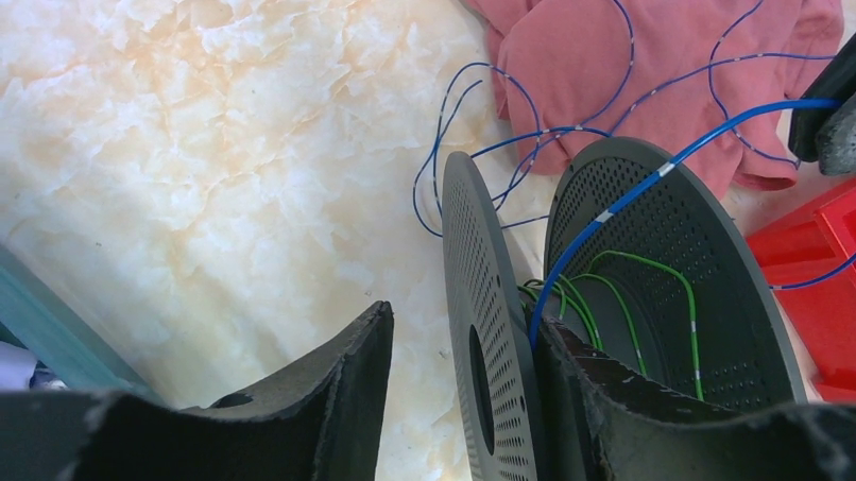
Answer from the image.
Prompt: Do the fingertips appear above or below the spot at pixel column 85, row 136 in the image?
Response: Below.

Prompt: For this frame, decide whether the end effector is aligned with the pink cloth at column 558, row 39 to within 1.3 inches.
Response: Nope.

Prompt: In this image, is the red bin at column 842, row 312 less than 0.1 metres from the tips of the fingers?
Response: Nope.

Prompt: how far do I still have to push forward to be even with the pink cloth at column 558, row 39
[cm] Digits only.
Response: 19.3

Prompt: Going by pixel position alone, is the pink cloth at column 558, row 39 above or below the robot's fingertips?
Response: Above.

